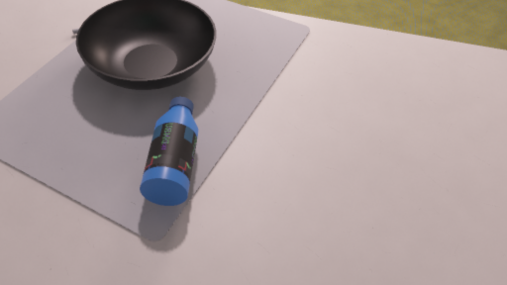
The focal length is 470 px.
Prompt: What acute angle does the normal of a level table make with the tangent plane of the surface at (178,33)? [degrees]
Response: 56

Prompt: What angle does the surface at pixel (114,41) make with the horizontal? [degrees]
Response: 34

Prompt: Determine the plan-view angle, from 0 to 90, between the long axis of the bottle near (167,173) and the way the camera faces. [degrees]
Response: 2

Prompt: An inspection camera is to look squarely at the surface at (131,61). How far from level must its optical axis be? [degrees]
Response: 90

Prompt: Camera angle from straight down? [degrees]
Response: 40

